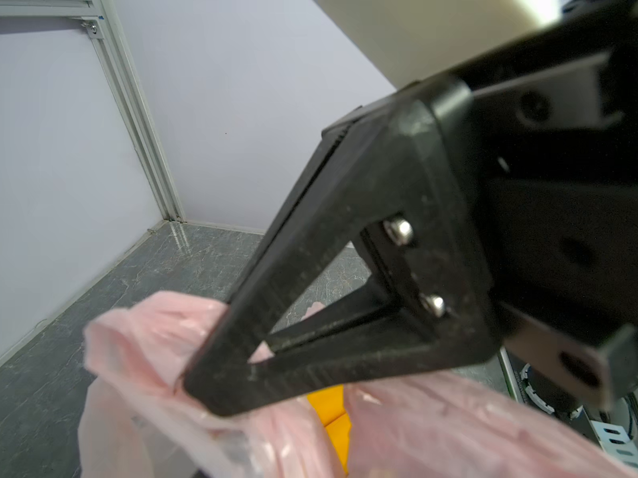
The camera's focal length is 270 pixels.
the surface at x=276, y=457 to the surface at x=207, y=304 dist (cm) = 4.4
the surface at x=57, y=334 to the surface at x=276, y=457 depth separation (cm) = 37.1
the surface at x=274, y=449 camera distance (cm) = 7.7
